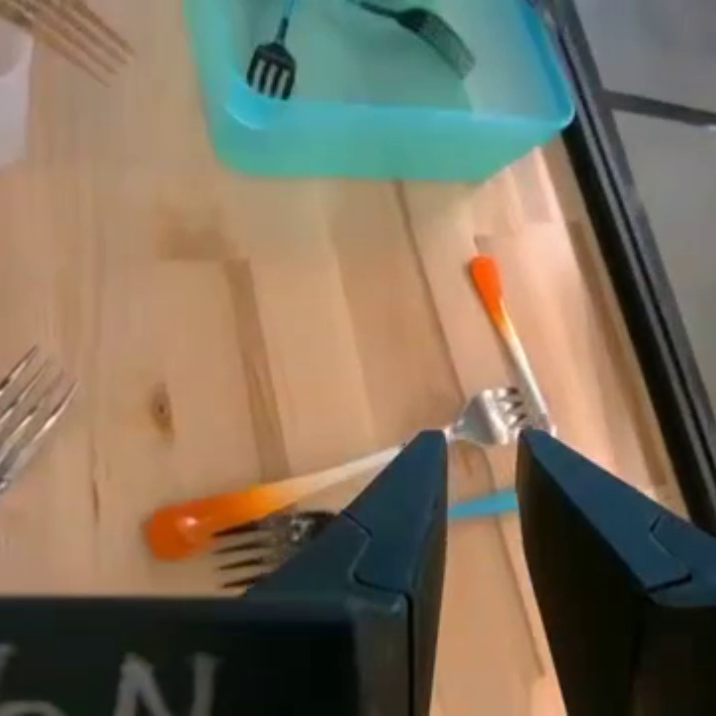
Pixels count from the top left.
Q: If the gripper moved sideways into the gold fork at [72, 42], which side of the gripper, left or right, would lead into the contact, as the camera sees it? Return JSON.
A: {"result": "left"}
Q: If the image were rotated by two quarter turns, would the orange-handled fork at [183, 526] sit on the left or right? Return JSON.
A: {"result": "right"}
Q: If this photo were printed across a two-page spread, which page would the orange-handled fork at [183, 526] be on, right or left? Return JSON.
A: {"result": "left"}
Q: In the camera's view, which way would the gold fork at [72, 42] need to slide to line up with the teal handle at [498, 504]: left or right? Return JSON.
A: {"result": "right"}
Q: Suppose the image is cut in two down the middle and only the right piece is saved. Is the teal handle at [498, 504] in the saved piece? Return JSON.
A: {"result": "yes"}
